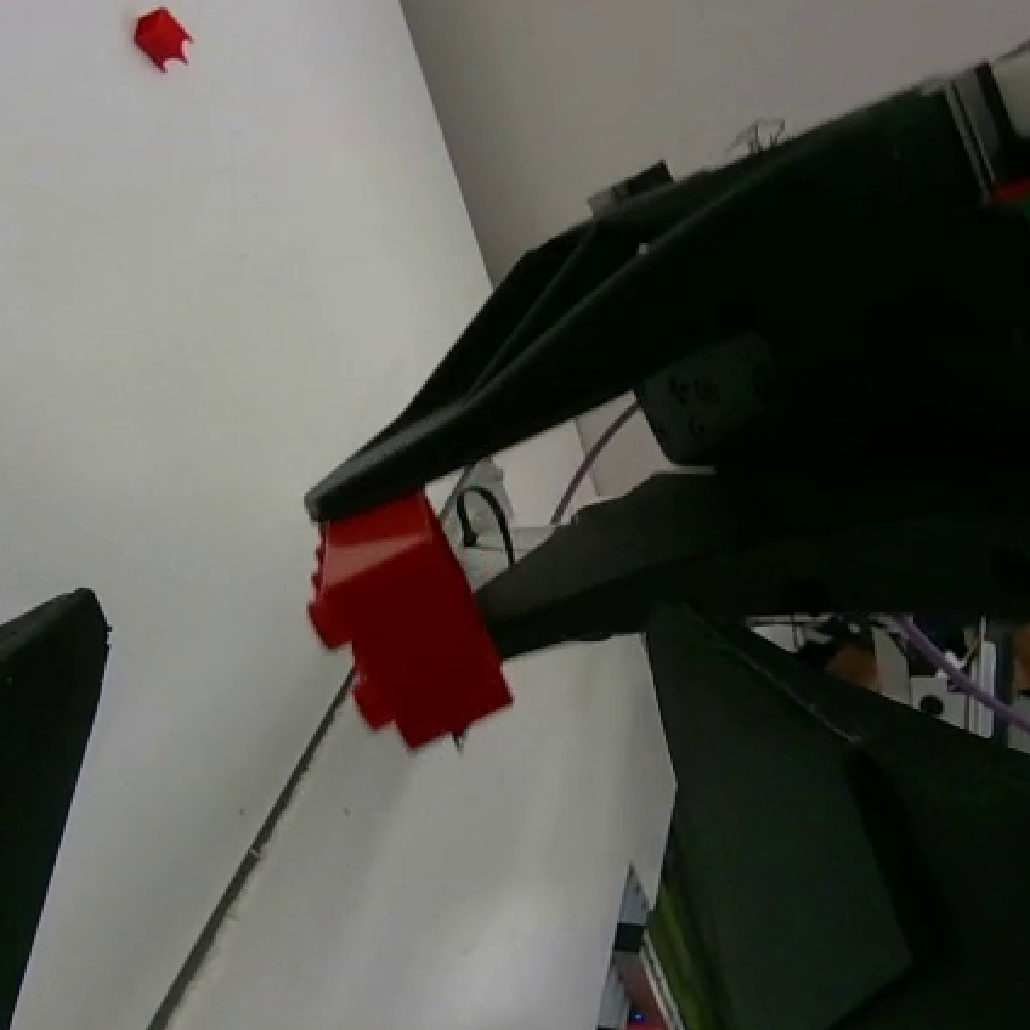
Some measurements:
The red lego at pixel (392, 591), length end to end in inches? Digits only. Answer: 1.6
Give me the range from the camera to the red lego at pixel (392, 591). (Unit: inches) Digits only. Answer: 5.8
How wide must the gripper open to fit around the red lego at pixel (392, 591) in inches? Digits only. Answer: 0.8
